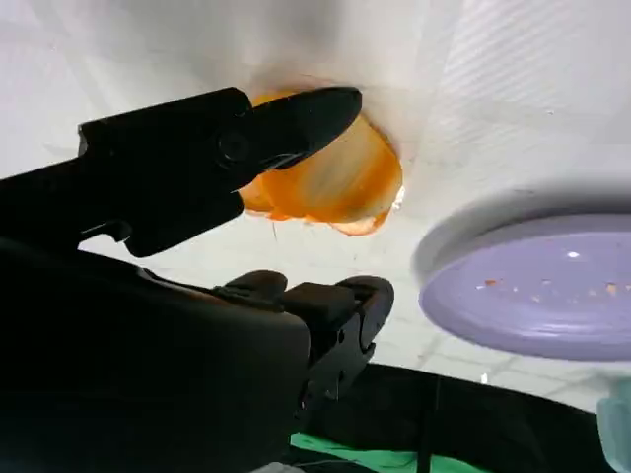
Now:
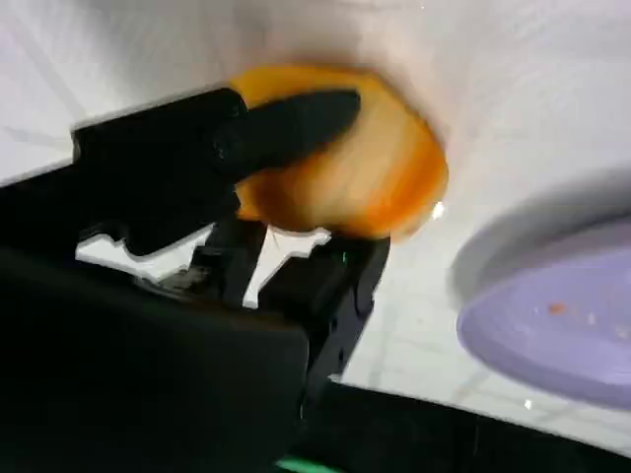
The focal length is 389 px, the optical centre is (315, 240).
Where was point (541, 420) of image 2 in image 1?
[485, 376]
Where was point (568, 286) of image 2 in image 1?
[497, 266]
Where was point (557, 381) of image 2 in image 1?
[494, 338]
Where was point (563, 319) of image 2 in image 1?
[495, 290]
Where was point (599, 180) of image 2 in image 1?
[511, 194]
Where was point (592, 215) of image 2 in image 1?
[508, 216]
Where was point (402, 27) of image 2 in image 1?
[381, 98]
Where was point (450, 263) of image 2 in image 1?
[412, 251]
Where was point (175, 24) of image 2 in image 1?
[215, 84]
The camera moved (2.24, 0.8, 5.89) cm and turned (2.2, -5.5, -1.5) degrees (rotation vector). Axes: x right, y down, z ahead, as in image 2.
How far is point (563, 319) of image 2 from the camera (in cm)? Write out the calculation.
Same point in image 1: (495, 290)
Lens distortion: small
With the camera's turn undone = (495, 290) rotated by (-2.2, 5.5, 1.5) degrees = (542, 314)
Parallax in x = 542 - 563 = -21 px
Pixels from centre = 542 - 315 = 227 px
Depth = (focal length · move right - pixels from centre · move ahead) / parallax = (389 · 2.24 - 227 · 5.89) / (-21) = (871.36 - 1337.03) / (-21) = -465.67 / (-21) = 22.2 cm
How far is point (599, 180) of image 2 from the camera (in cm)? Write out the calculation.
Same point in image 1: (511, 194)
Lens distortion: small
With the camera's turn undone = (511, 194) rotated by (-2.2, 5.5, 1.5) degrees = (561, 213)
Parallax in x = 561 - 599 = -38 px
Pixels from centre = 561 - 315 = 246 px
Depth = (focal length · move right - pixels from centre · move ahead) / parallax = (389 · 2.24 - 246 · 5.89) / (-38) = (871.36 - 1448.94) / (-38) = -577.58 / (-38) = 15.2 cm
